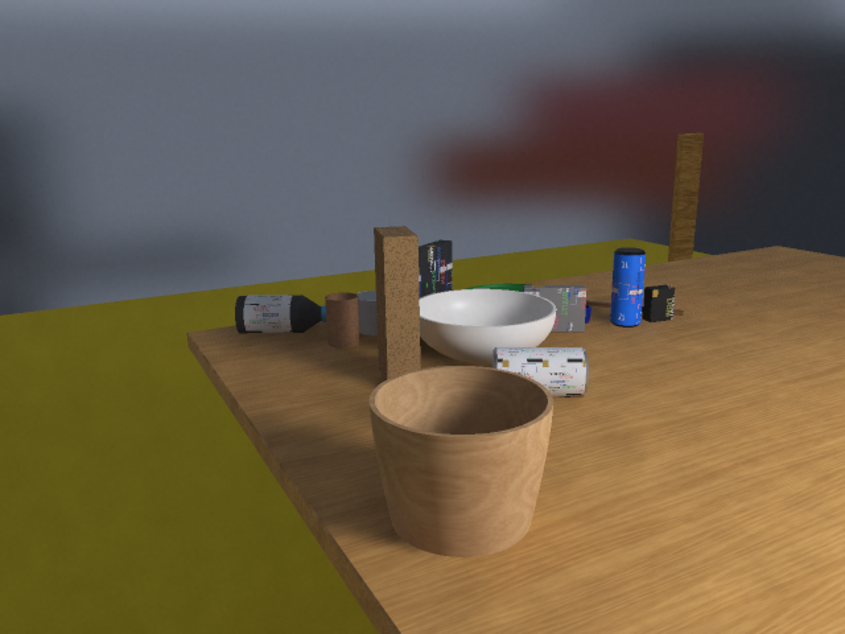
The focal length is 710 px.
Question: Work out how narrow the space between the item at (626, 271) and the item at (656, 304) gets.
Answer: 2 cm

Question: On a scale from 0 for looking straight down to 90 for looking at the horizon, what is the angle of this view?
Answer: 74°

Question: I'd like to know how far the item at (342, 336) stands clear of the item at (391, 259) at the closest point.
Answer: 12 cm

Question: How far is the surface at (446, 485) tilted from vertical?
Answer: 7°

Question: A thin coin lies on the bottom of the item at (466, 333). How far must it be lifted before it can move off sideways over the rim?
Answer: 7 cm

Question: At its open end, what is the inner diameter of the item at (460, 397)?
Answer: 16 cm

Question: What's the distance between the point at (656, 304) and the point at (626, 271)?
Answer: 10 cm

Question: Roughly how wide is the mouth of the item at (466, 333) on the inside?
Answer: 22 cm

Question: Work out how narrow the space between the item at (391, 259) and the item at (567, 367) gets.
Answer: 10 cm

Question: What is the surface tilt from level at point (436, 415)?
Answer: 83°

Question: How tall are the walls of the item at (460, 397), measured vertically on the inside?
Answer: 12 cm

